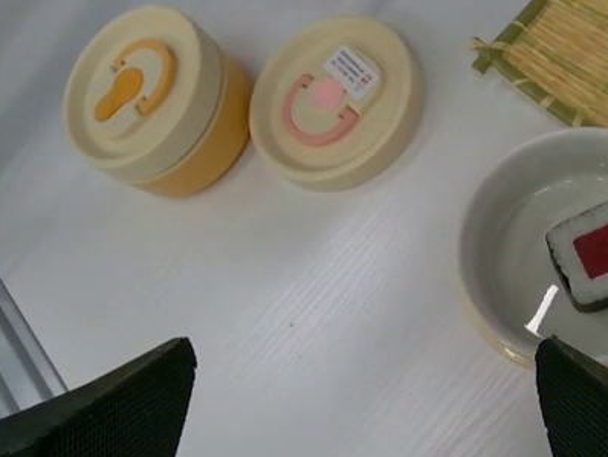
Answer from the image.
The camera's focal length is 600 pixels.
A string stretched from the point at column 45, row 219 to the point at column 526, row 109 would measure 38 cm.
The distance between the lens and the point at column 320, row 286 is 37 cm.
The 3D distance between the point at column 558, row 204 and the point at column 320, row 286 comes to 15 cm.
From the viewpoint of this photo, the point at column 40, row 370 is 47 cm away.
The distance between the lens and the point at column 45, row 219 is 51 cm.
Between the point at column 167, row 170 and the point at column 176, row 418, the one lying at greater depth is the point at column 167, row 170.
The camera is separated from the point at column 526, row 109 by 34 cm.
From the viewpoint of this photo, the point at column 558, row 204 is 30 cm away.
